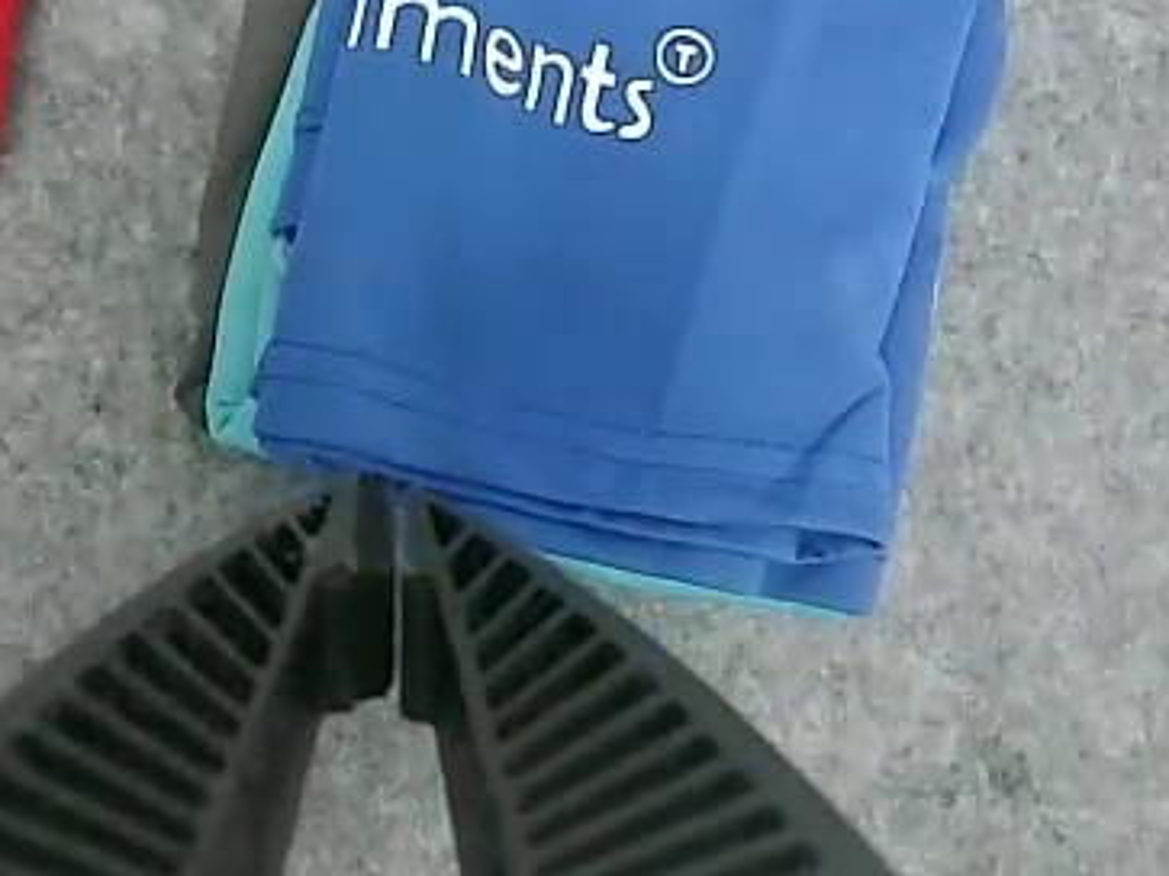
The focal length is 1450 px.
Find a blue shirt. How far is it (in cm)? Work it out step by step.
Location: (619, 152)
Edges: (300, 48), (943, 236)
Span in pixels = sqrt((943 - 300)^2 + (236 - 48)^2) = 670 px
Real span ≈ 14.0 cm
Depth = focal length * real span / span in pixels = 1450 * 14.0 / 670 = 30.3 cm
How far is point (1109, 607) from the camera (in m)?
0.385
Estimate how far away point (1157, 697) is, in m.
0.384
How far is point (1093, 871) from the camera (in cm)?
36.5
